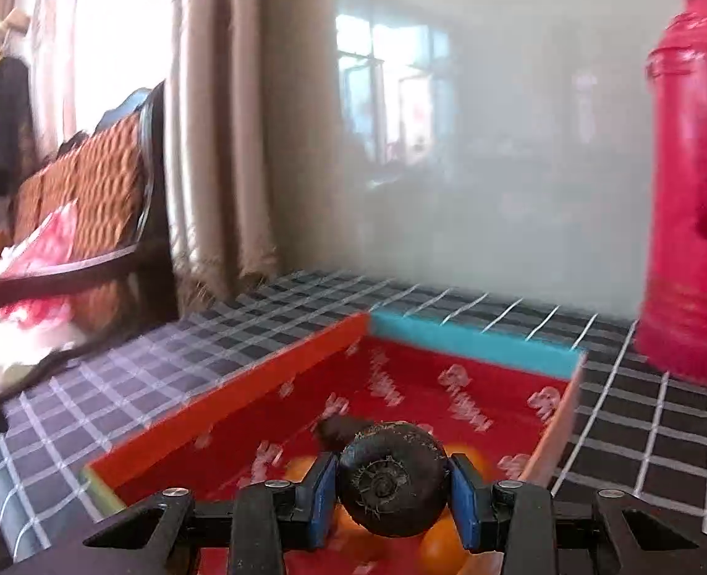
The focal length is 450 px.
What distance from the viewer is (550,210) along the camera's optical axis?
1.632 ft

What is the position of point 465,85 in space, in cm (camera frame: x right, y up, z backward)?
(13.3, 25.8, -53.1)

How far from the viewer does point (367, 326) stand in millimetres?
344

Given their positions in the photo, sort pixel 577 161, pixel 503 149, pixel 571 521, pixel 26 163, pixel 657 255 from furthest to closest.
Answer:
pixel 26 163 → pixel 503 149 → pixel 577 161 → pixel 657 255 → pixel 571 521

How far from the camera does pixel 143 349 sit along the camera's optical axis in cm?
45.5

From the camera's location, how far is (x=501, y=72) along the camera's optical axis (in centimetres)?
49.6

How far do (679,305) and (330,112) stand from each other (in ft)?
1.79

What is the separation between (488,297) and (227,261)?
1.346 ft

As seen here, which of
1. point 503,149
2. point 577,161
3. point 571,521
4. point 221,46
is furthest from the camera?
point 221,46

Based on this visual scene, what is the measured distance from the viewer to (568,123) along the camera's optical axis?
46.1 centimetres

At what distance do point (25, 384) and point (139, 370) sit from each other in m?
0.44

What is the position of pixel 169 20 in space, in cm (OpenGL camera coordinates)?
(-31.8, 46.6, -64.9)

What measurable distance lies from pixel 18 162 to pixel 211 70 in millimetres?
1662

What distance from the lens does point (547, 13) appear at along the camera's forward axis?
1.443ft

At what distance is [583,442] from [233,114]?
0.65m

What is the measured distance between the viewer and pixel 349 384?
333 millimetres

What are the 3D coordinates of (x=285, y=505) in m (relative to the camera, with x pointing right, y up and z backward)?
(-0.015, -0.045, -0.089)

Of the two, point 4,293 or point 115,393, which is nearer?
point 115,393

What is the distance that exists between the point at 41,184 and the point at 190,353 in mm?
1500

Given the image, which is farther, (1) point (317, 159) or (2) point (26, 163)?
(2) point (26, 163)

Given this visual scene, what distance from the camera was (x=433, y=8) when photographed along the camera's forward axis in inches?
20.84

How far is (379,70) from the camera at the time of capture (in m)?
0.60

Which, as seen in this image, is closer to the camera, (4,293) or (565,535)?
(565,535)
